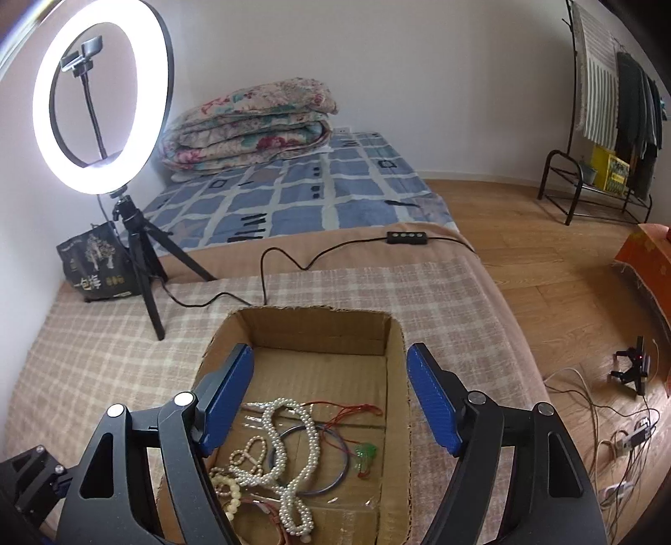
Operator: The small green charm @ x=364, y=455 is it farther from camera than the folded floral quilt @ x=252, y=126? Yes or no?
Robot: No.
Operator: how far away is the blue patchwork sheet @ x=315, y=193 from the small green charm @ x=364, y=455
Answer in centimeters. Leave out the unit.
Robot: 58.9
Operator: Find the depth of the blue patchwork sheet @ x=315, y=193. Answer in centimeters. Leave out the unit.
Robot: 63.7
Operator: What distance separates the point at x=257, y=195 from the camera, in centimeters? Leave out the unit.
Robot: 67.3
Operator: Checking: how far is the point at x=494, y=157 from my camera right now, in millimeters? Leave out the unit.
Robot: 1285
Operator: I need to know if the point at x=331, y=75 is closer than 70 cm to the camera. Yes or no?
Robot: No.
